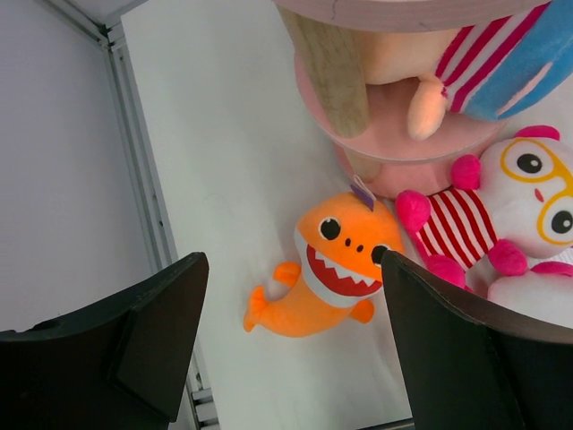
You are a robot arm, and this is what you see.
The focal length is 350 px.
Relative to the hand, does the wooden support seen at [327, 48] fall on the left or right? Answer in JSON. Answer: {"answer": "right"}
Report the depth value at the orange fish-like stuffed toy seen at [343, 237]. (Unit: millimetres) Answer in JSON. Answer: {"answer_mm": 348}
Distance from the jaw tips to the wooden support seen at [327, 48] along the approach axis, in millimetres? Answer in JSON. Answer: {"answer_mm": 71}
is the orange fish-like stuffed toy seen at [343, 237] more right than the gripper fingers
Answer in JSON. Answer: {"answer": true}
